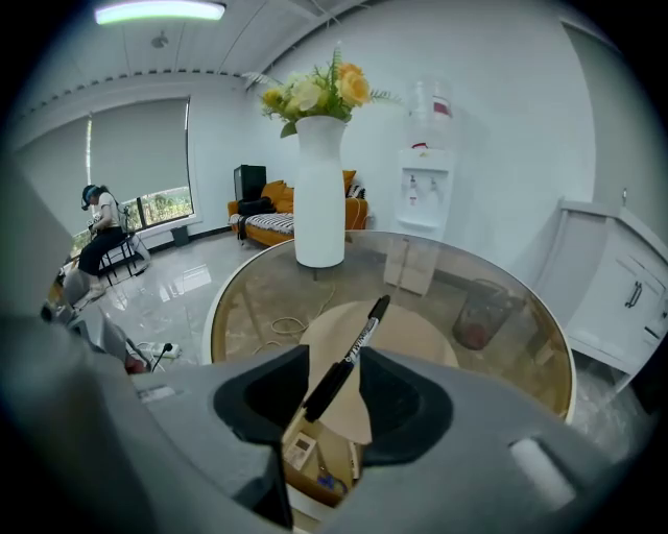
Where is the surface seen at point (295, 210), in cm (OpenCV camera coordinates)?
(-6.8, -9.9, 25.6)

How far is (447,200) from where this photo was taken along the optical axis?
0.68 metres

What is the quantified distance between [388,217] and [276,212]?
121.8cm

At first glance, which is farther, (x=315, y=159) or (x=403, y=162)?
(x=403, y=162)

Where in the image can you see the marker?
(355, 343)

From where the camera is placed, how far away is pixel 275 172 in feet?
6.62

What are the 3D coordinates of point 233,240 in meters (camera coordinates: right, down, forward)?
(-1.511, -0.405, 2.070)

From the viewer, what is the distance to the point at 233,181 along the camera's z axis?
2.34 metres

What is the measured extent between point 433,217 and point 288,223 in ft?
3.02

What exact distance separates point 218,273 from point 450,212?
1.86m

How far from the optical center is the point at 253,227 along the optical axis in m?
1.39

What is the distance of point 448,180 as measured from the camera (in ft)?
2.08

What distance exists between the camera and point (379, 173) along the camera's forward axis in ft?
3.72

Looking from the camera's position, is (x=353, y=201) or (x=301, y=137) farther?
(x=353, y=201)

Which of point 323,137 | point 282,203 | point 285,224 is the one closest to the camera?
point 323,137

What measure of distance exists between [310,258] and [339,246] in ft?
0.18

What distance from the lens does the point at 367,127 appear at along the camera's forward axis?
1029 millimetres

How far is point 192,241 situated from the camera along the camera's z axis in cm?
216.6
